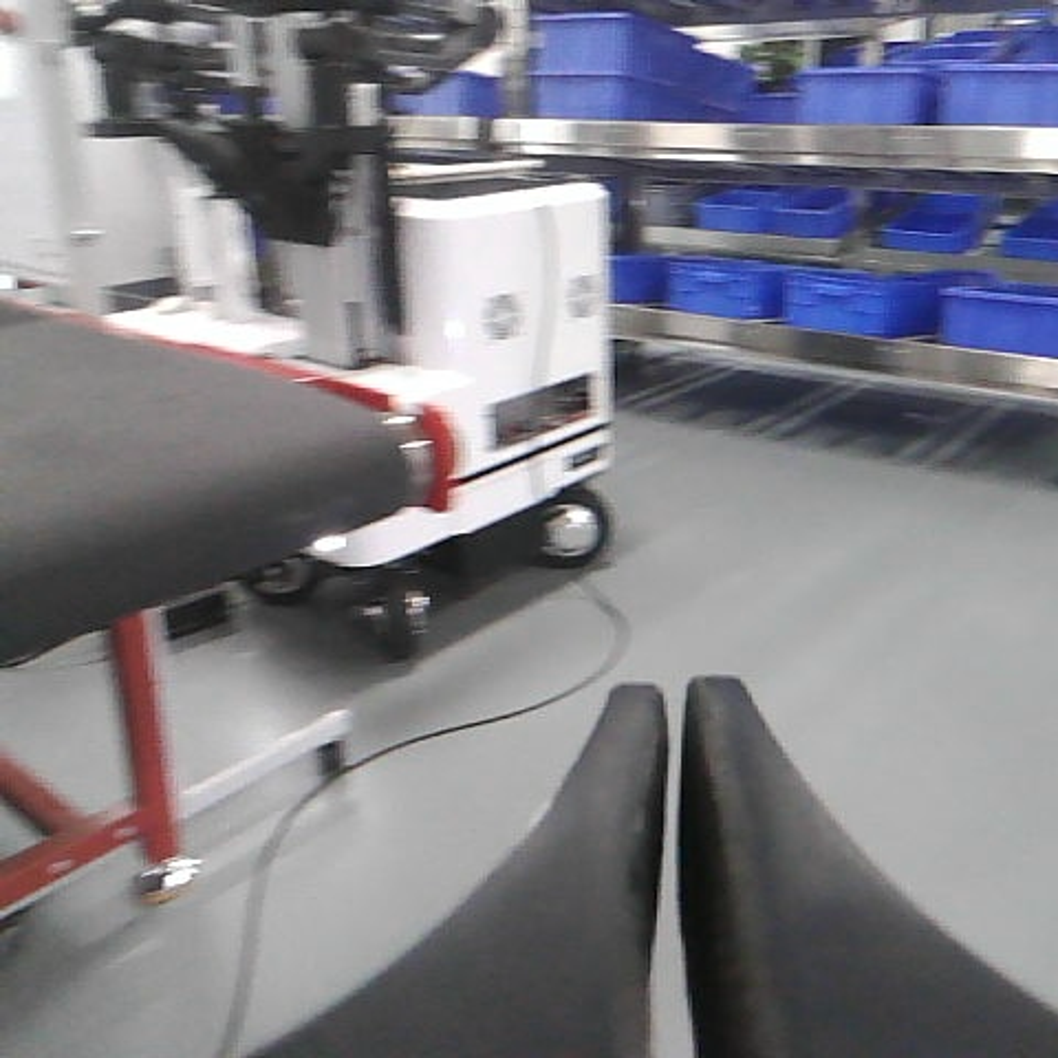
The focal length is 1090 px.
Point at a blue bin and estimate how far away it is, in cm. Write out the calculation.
Pixel: (702, 285)
Endpoints: (725, 315), (729, 260)
Size in the image = sqrt((729 - 725)^2 + (315 - 260)^2) = 55 px
Physical size: about 16.5 cm
Distance from the camera = focal length * physical size / size in the image = 1090 * 16.5 / 55 = 327.0 cm
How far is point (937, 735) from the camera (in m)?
1.798
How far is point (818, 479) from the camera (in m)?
2.976
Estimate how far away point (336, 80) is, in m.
1.655
